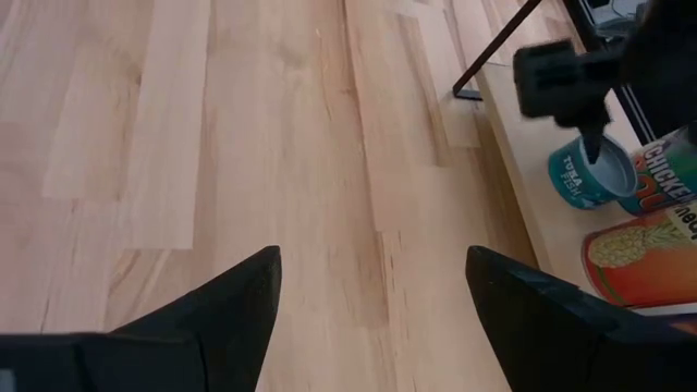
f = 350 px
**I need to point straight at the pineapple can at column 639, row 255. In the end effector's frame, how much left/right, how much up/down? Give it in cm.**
20.2 right; 7.1 down

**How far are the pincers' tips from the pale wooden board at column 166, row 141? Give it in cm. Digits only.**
22.5

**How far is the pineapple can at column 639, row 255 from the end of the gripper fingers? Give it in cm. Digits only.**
24.8

